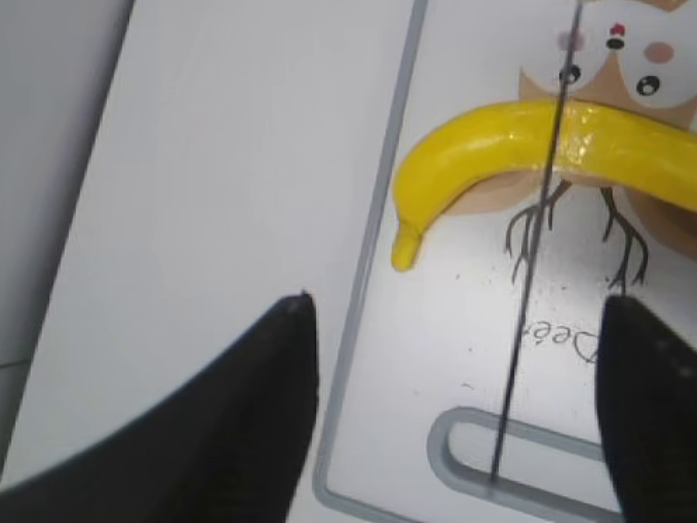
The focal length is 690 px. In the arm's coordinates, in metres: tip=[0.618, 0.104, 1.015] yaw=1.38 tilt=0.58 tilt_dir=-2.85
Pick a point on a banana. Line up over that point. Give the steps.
Banana: at (579, 159)
Where the gripper would land: (585, 302)
Gap right in the image ~ 0.002 m
Gap up in the image ~ 0.065 m
Image right, in the arm's axes = (cos(yaw), sin(yaw)) = (cos(1.38), sin(1.38)) = (0.190, 0.982)
Image up, in the arm's axes = (-sin(yaw), cos(yaw)) = (-0.982, 0.190)
Move = gap right * image right + gap up * image up = 0.002 * (0.190, 0.982) + 0.065 * (-0.982, 0.190) = (-0.063, 0.014) m
Target = tip + move = (0.618, 0.104) + (-0.063, 0.014) = (0.555, 0.118) m
Length of the move = sqrt((-0.063)**2 + 0.014**2) = 0.065 m
Lined up already (within 0.02 m)? 0.065 >= 0.02, so no
